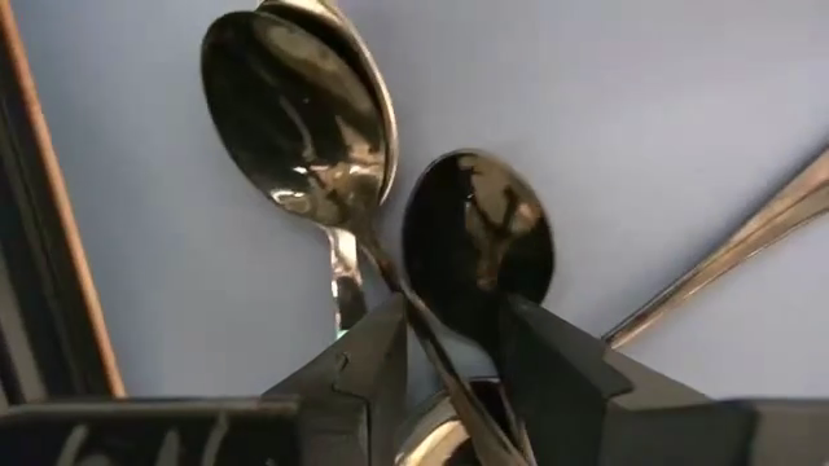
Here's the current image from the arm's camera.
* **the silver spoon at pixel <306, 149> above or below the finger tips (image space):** above
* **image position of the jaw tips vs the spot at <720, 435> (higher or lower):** higher
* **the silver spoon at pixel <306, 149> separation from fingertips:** 0.06 meters
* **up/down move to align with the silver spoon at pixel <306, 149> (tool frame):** up by 0.04 meters
